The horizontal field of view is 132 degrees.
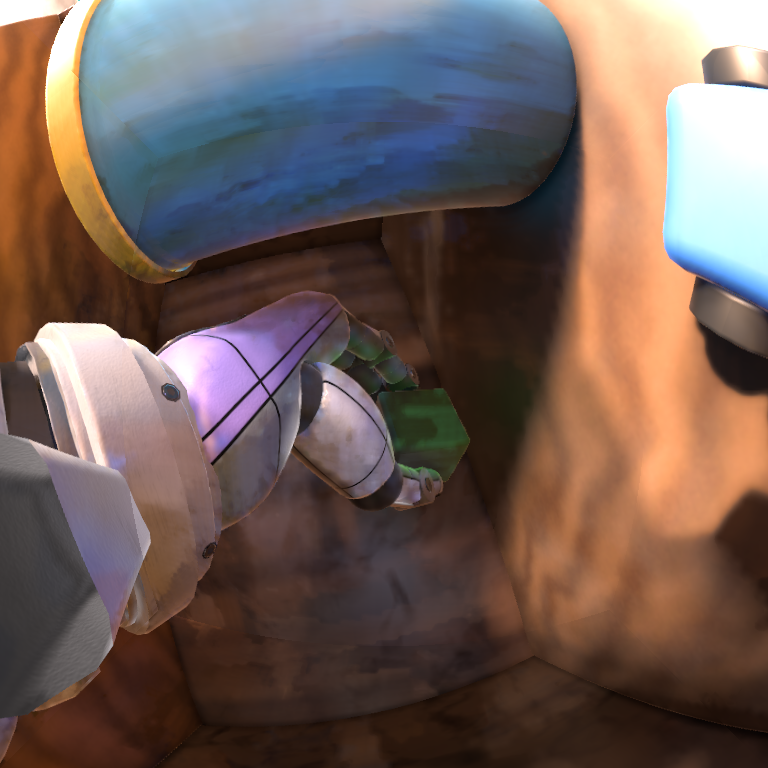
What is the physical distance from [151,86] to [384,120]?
2.16 inches

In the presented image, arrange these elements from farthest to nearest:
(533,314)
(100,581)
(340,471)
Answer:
(533,314), (340,471), (100,581)

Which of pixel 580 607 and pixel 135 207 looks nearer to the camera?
pixel 135 207

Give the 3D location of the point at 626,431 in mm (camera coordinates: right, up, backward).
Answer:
(78, -15, -87)

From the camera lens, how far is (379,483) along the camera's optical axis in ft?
0.351

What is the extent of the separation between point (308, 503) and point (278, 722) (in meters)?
0.162

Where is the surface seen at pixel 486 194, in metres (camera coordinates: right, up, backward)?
(0.036, 0.066, -0.100)

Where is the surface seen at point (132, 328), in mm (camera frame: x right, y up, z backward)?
(-202, 45, -213)

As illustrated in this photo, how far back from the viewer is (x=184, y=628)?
153mm

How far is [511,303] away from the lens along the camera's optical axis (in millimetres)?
139

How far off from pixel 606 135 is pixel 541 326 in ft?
0.254

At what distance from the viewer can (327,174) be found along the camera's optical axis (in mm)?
73

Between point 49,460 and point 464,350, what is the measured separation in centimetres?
20.1

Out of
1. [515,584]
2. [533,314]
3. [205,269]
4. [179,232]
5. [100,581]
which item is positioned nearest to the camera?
[100,581]

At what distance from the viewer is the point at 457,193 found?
0.315 ft

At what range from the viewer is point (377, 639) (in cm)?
16.5

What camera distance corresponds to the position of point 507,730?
0.088 m

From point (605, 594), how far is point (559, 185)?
15.7cm

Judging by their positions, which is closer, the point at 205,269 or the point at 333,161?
the point at 333,161

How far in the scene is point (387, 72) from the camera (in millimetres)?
52

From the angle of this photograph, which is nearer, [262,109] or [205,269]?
[262,109]

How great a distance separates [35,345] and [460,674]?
0.829 ft

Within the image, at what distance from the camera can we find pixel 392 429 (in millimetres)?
158
